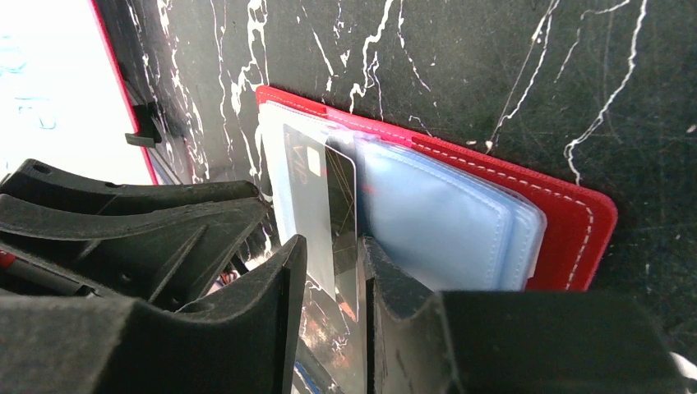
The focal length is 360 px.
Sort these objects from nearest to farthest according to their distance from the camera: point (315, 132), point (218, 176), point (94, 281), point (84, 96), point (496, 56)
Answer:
point (496, 56), point (315, 132), point (94, 281), point (218, 176), point (84, 96)

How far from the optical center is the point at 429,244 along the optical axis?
0.384 feet

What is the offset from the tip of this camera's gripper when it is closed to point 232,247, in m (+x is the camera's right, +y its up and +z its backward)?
(-0.060, -0.010, -0.057)

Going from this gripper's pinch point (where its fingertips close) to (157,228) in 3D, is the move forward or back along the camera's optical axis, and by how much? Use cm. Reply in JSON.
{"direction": "forward", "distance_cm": 2.9}

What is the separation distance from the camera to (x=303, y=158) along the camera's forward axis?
155mm

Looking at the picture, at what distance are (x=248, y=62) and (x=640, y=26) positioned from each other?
6.43 inches

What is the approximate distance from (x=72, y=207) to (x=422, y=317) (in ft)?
0.68

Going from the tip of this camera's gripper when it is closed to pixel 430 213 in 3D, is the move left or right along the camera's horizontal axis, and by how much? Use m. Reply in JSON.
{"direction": "right", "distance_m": 0.033}

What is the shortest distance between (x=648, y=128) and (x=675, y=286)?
0.04m

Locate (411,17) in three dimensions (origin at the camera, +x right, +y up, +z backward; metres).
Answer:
(0.018, 0.052, -0.100)

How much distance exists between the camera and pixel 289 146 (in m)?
0.16

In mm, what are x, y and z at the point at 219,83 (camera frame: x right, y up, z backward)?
(-81, 74, -223)

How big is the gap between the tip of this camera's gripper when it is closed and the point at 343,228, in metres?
0.008

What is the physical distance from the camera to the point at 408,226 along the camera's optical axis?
12.2 centimetres

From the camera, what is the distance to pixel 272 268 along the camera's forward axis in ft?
0.34

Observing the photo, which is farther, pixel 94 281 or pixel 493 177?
pixel 94 281

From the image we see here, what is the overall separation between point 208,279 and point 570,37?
0.20 meters

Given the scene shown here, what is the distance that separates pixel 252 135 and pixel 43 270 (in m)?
0.12

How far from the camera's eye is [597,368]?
1.16 inches

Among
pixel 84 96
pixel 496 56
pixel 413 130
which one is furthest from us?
pixel 84 96

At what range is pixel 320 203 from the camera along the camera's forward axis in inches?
6.17

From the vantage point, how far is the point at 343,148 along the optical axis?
0.13 m

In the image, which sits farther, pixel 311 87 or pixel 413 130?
pixel 311 87

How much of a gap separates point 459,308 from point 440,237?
0.08 meters

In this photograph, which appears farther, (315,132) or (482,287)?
(315,132)

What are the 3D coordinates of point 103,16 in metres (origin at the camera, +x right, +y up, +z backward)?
(-0.231, 0.173, -0.331)

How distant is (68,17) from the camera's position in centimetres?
30.8
